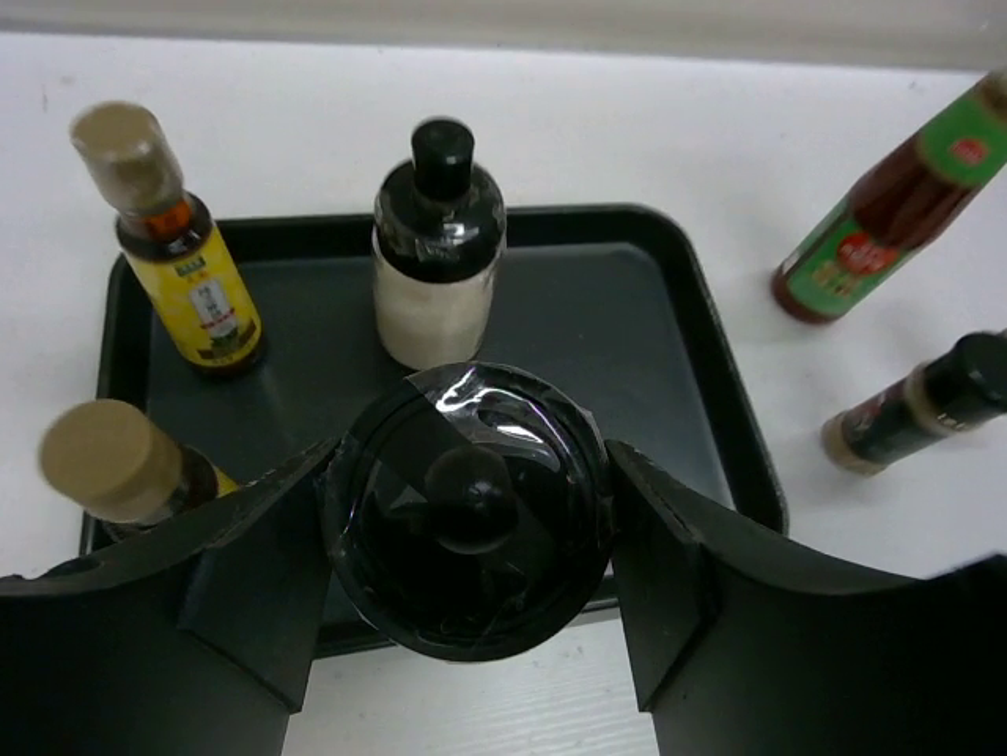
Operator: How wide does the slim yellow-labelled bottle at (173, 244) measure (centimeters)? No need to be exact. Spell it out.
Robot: Four centimetres.
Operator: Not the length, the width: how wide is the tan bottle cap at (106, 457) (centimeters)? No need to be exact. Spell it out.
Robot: Four centimetres.
